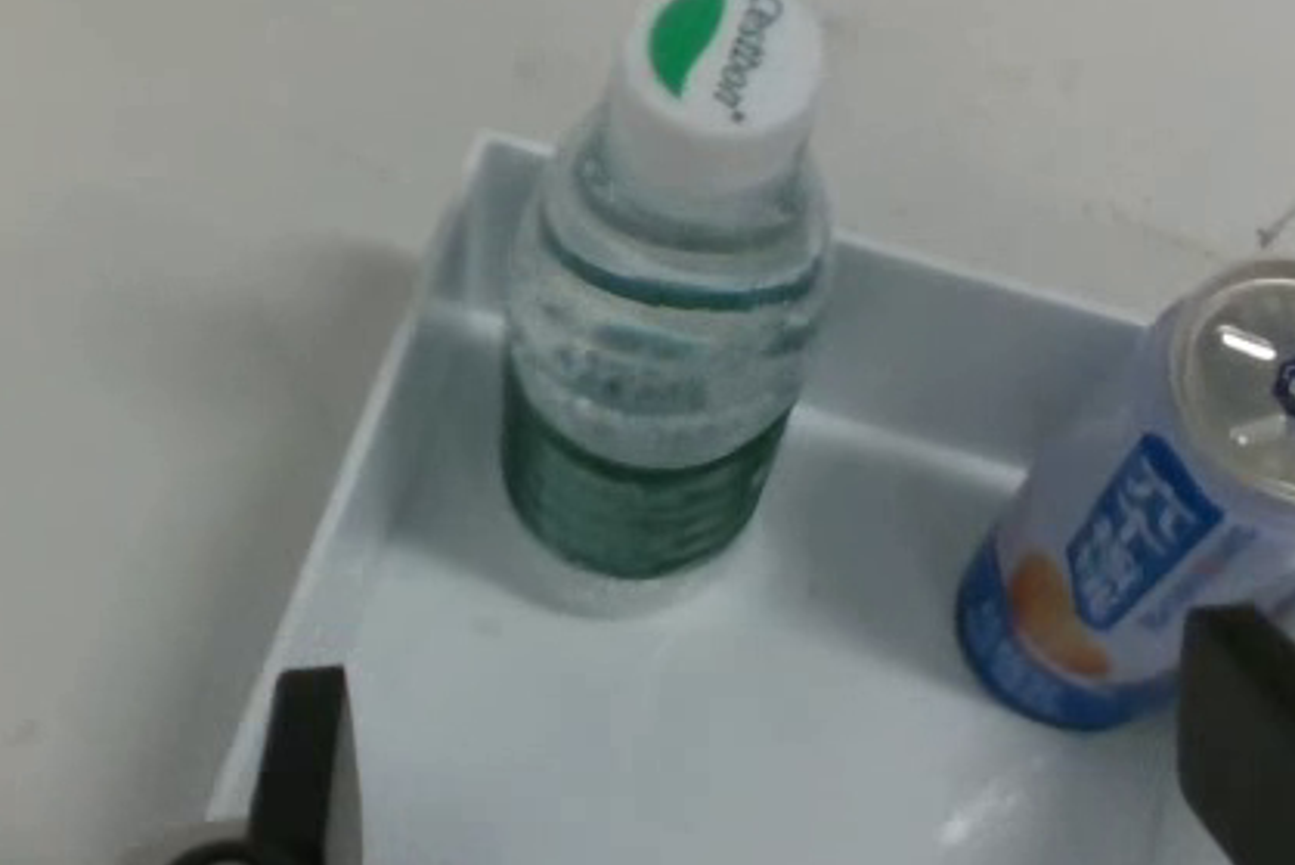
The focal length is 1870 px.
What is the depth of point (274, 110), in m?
0.515
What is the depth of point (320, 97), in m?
0.517
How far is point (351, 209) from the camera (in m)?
0.502
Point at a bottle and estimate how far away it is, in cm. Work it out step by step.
Position in the image: (670, 258)
Edge pixels: (516, 238), (815, 319)
Size in the image = sqrt((815 - 516)^2 + (319 - 238)^2) = 310 px
Real size ≈ 5.4 cm
Depth = focal length * real size / size in the image = 1870 * 5.4 / 310 = 32.6 cm
